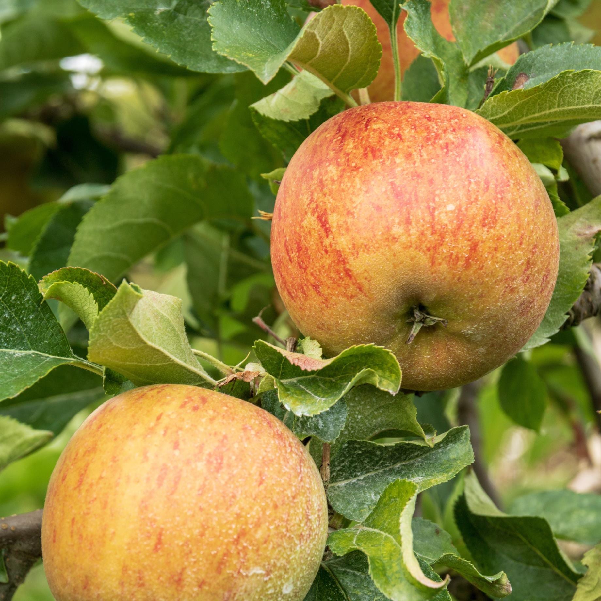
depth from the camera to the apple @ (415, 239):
25.9 centimetres
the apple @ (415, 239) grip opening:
7.3 centimetres
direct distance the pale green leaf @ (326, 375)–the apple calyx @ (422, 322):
2.9 centimetres
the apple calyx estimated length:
1.1 centimetres
